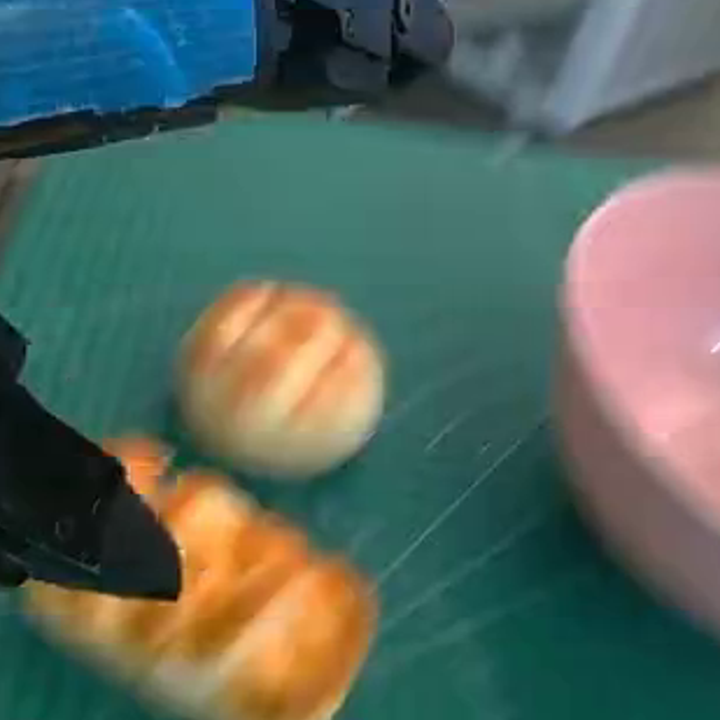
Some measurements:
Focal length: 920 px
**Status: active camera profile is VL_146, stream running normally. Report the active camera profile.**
The active camera profile is VL_146.

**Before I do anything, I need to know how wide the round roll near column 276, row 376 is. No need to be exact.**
About 3 in

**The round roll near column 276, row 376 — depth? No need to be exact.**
About 13 in

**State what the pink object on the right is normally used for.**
It is a bowl, normally used for holding or serving food.

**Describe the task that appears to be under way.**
The gripper seems to be picking up a piece of bread from the green surface.

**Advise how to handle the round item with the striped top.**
Grip gently to avoid squashing it.

